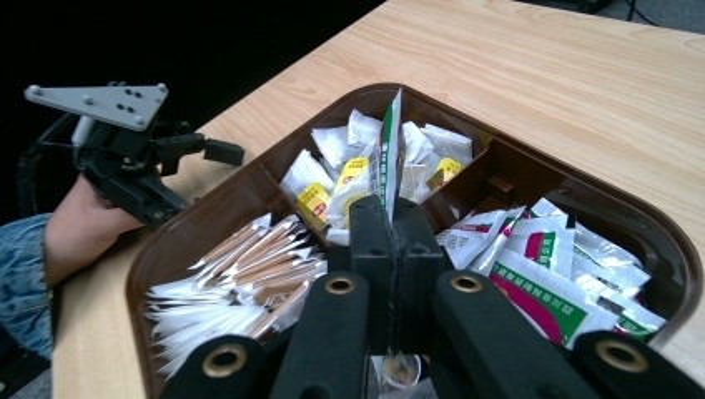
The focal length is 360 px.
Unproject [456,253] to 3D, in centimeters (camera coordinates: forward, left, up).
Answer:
(20.4, -5.9, -3.1)

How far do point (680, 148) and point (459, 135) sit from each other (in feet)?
0.503

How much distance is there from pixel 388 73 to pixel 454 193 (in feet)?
0.745

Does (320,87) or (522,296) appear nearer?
(522,296)

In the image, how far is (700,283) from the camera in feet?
0.474

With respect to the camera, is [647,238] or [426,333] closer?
[426,333]

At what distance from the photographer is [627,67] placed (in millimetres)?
310

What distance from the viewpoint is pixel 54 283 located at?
0.347 m

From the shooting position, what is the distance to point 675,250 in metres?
0.159

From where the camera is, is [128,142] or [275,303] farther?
[128,142]

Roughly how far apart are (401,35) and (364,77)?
85 millimetres

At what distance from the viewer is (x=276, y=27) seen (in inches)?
31.85

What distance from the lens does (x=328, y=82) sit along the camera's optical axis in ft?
1.458

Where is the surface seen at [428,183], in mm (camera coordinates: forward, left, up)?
(233, -49, 10)

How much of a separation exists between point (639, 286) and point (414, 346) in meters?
0.159

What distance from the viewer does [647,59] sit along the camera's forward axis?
1.011 ft

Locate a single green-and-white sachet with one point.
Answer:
(386, 142)

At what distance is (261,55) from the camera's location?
0.824m
